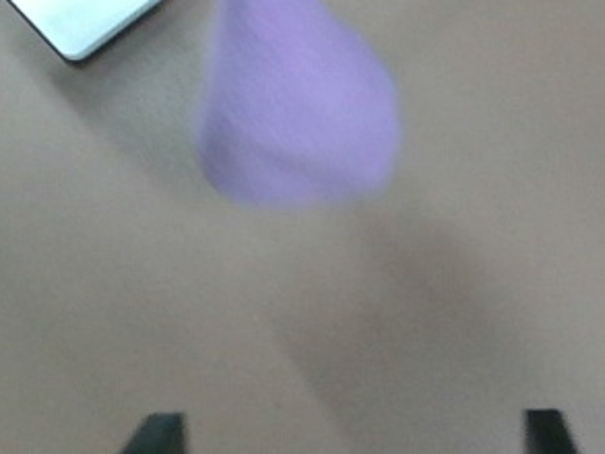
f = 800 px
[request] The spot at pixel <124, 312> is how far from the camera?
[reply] 0.529m
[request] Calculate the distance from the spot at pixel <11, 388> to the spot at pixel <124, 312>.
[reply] 0.078m
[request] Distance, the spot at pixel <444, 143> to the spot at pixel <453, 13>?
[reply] 0.103m
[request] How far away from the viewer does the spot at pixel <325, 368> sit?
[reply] 0.516m
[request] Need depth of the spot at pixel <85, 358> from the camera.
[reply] 0.524m
